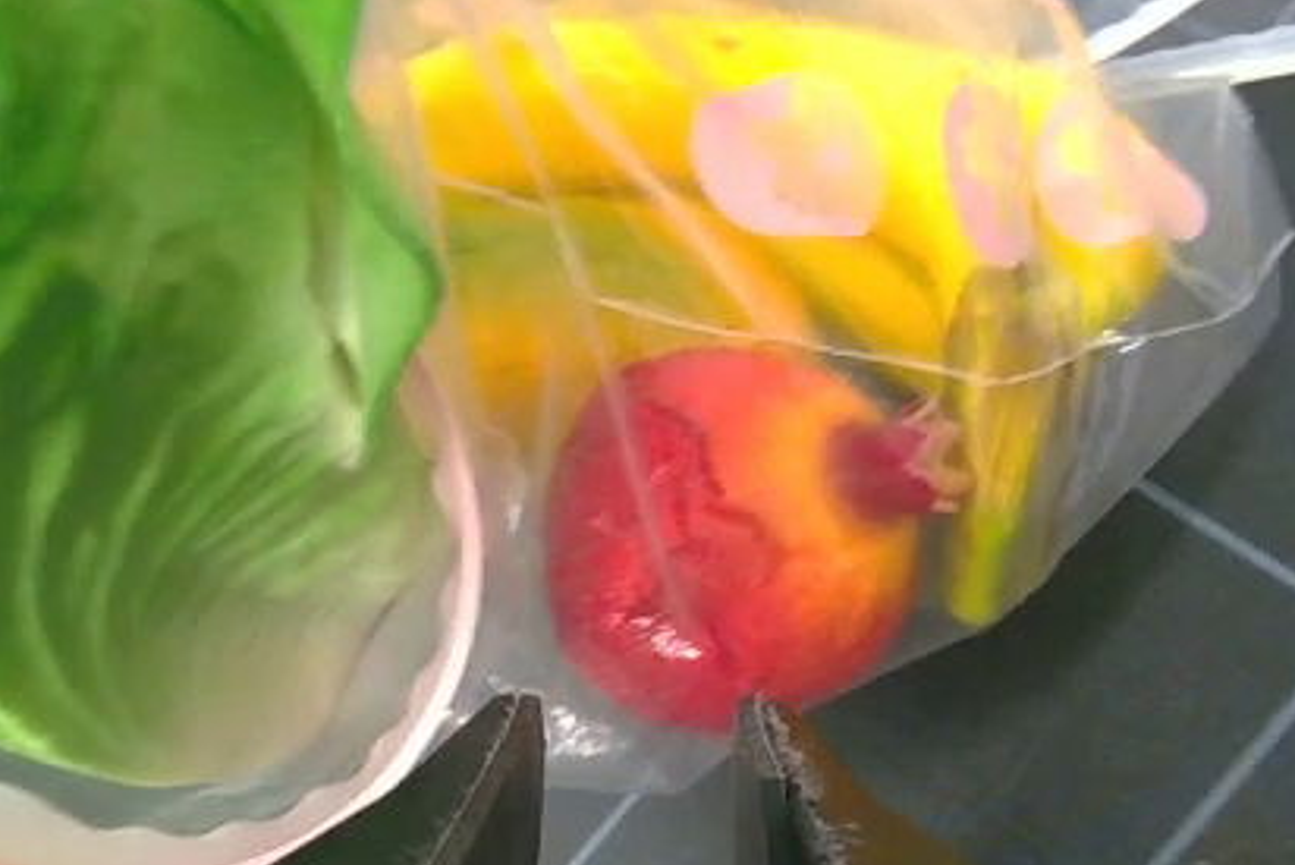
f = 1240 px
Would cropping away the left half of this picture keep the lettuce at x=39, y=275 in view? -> no
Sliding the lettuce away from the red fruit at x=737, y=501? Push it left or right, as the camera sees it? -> left
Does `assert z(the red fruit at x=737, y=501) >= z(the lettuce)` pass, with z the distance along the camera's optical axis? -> yes
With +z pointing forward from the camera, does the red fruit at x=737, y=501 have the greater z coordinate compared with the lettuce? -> yes
